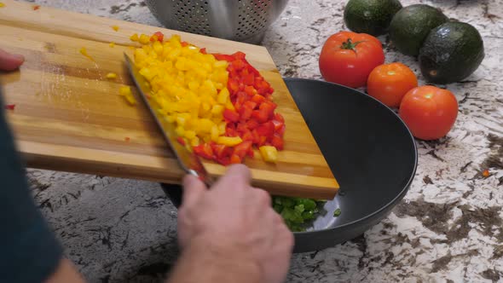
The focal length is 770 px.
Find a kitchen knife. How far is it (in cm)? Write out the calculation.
Position in the image: (168, 128)
Edge pixels: (124, 54), (209, 186)
Span in the image = √((209 - 124)² + (186 - 54)²) = 157 px
True span ≈ 16.4 cm
Depth = focal length × true span / span in the image = 770 × 16.4 / 157 = 80.4 cm
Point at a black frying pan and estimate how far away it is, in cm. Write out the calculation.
Position in the image: (350, 158)
Edge pixels: (350, 89), (350, 239)
Span in the image = 239 - 89 = 150 px
True span ≈ 18.5 cm
Depth = focal length × true span / span in the image = 770 × 18.5 / 150 = 95.0 cm
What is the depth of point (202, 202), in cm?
70.0
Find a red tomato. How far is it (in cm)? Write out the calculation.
Position in the image: (350, 58)
Edge pixels: (320, 69), (382, 47)
Span in the image = √((382 - 320)² + (69 - 47)²) = 66 px
True span ≈ 9.6 cm
Depth = focal length × true span / span in the image = 770 × 9.6 / 66 = 112.0 cm
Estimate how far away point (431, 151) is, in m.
1.04
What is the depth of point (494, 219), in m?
0.94
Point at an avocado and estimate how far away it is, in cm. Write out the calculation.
Position in the image: (451, 53)
Edge pixels: (423, 74), (478, 32)
Span in the image = √((478 - 423)² + (74 - 32)²) = 69 px
True span ≈ 10.0 cm
Depth = focal length × true span / span in the image = 770 × 10.0 / 69 = 111.6 cm
